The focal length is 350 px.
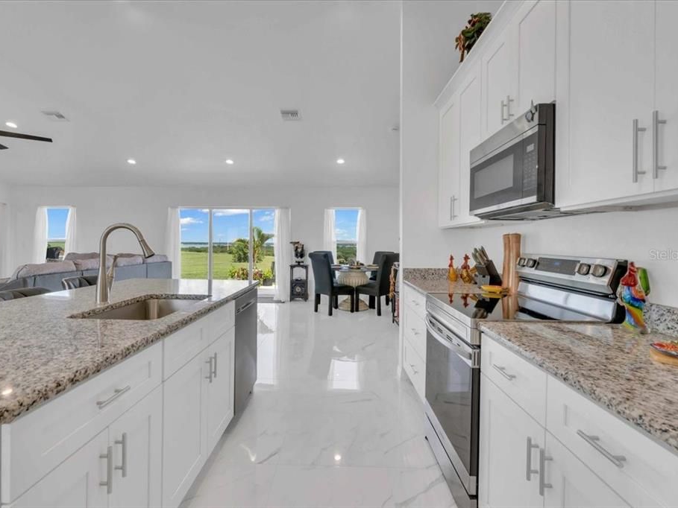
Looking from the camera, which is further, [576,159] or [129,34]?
[129,34]

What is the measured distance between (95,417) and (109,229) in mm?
1154

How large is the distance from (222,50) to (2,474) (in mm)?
3790

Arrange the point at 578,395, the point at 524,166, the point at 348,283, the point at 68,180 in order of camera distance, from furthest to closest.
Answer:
the point at 68,180, the point at 348,283, the point at 524,166, the point at 578,395

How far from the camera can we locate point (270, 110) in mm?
4627

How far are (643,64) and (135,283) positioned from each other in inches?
115

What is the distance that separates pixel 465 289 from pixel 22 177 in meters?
8.90

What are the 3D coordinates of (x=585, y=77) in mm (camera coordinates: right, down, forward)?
(855, -617, 1255)

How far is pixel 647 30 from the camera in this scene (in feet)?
3.28

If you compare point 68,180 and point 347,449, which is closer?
point 347,449

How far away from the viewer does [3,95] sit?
4172 mm

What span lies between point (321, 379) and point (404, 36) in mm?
2936

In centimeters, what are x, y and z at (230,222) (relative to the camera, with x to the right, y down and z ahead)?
(-237, -69, 752)

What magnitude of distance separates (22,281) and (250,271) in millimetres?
4268

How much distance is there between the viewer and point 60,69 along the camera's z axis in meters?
3.71

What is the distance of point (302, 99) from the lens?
4377mm

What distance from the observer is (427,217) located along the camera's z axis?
292 cm

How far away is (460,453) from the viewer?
1514 mm

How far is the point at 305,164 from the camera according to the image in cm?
618

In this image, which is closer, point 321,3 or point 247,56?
point 321,3

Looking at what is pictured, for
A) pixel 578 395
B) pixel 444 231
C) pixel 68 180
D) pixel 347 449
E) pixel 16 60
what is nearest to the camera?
pixel 578 395

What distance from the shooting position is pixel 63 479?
29.2 inches

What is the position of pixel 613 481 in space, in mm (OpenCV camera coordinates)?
(556, 463, 733)
